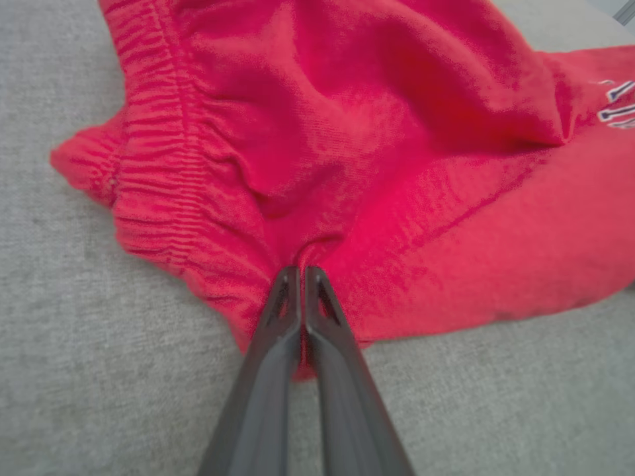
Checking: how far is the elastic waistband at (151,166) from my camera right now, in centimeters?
9.1 cm
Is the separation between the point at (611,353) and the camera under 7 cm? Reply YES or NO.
NO
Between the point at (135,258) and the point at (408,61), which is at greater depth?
the point at (408,61)
